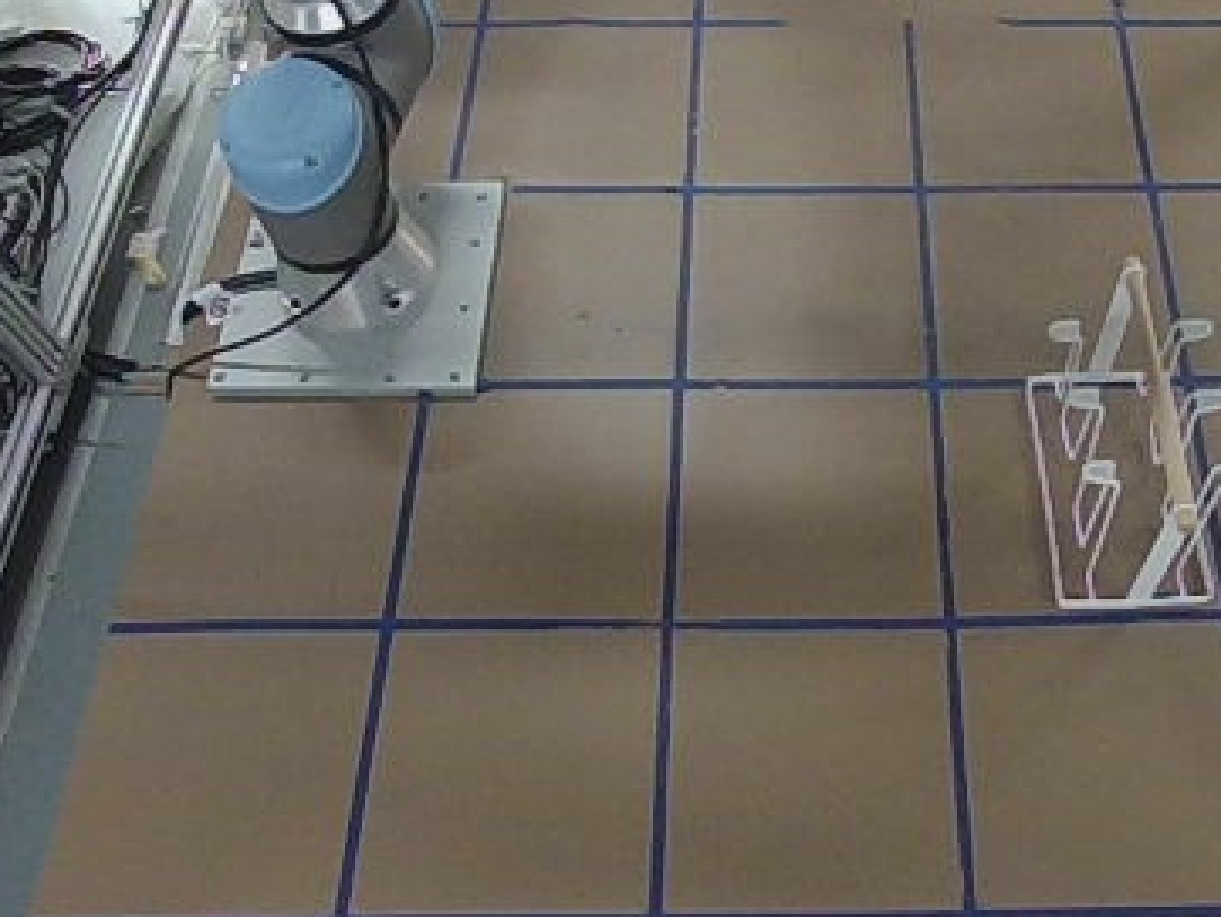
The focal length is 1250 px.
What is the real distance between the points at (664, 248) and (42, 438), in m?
1.256
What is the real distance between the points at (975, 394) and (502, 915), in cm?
60.6
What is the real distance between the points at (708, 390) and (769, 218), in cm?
21.4
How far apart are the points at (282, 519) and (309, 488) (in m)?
0.035
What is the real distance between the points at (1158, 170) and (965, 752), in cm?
66.0
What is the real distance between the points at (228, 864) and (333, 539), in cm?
27.8
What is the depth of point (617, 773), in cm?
100.1
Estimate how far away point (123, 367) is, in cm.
215.0
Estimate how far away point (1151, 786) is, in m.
0.991
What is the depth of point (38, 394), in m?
1.951
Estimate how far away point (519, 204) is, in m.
1.286
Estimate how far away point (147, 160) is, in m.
2.243
